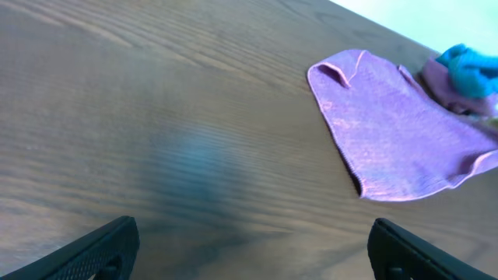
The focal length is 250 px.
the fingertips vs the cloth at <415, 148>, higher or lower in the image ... Lower
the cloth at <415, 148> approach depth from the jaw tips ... 273 millimetres
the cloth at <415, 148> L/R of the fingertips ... Right
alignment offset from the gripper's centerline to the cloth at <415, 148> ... Right 255 millimetres; down 111 millimetres
